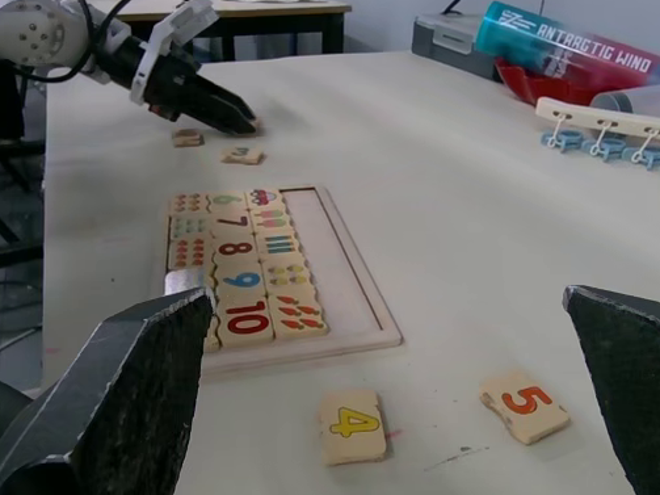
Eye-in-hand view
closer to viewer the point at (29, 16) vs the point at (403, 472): The point at (403, 472)
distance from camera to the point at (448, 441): 21.1 centimeters
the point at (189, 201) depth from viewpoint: 39.2 centimeters
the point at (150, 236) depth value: 35.3 centimeters
